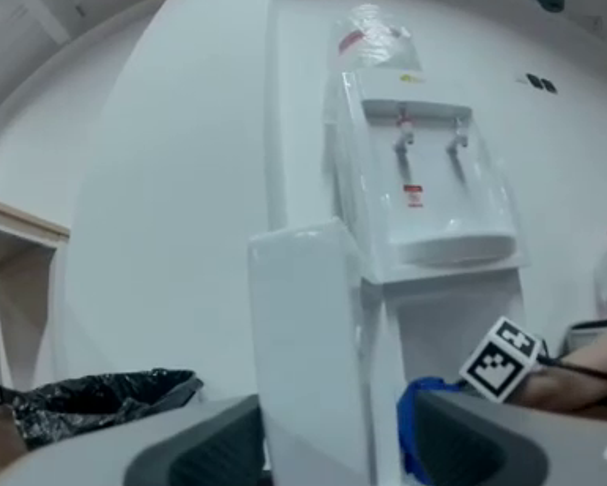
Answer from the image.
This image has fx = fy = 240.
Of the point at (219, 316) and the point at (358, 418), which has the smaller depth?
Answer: the point at (358, 418)
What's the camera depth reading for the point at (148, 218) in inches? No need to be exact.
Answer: 18 in
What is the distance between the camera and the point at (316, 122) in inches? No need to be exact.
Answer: 30 in
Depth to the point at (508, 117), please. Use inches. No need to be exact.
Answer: 29 in
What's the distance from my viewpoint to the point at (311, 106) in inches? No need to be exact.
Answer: 31 in
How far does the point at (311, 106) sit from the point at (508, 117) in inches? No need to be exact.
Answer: 31 in
